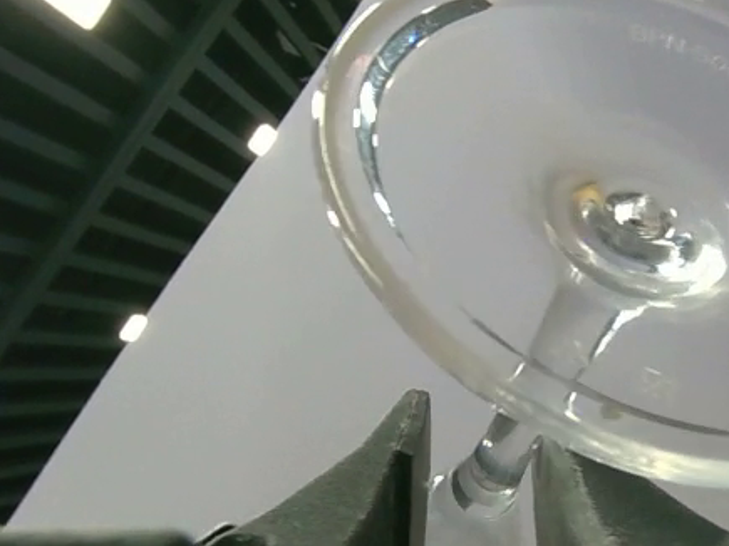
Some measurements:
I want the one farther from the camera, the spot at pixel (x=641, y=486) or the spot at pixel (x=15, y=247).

The spot at pixel (x=15, y=247)

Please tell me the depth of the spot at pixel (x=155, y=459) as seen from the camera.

729 mm

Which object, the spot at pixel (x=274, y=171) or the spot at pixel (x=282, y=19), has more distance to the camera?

The spot at pixel (x=282, y=19)

